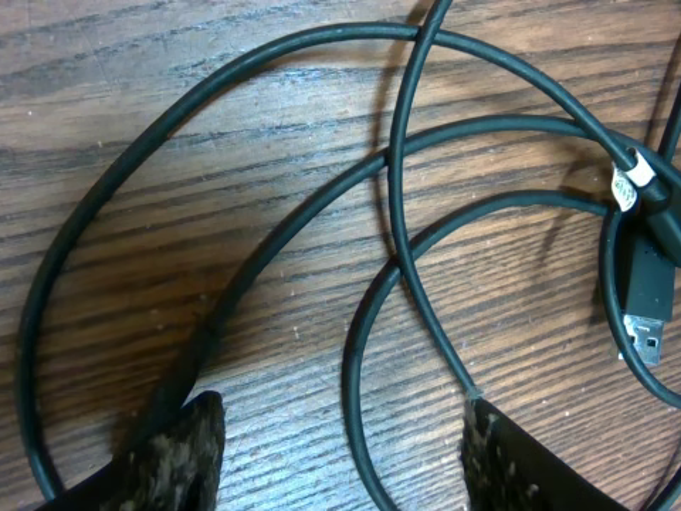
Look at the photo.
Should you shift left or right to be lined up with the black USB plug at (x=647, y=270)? right
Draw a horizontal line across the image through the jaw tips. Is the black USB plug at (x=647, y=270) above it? yes
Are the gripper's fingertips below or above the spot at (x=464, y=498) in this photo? above
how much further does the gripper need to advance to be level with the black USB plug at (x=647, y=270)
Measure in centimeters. 5 cm
